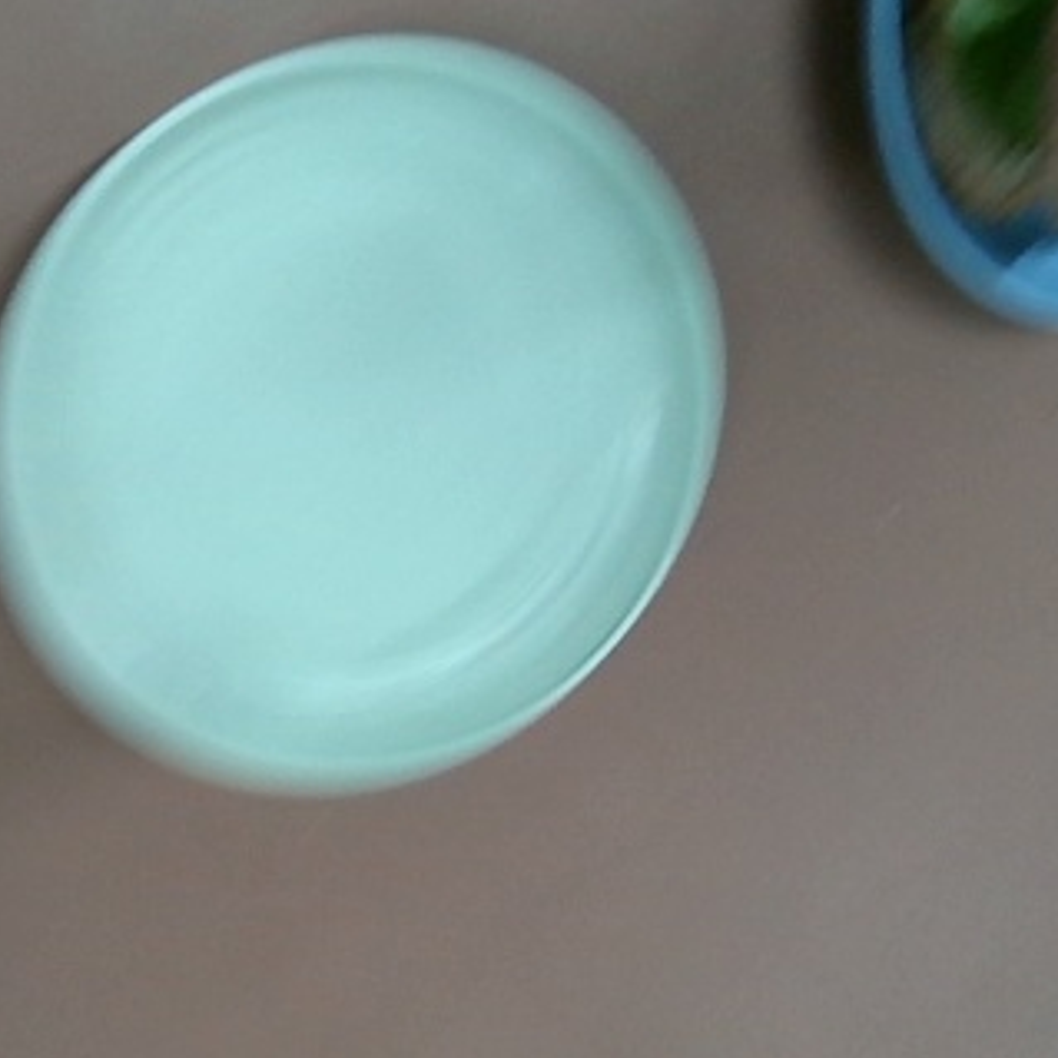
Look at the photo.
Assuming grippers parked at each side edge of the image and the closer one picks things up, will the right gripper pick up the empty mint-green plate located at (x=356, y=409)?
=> No.
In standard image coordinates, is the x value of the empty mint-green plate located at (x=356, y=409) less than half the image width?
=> Yes.
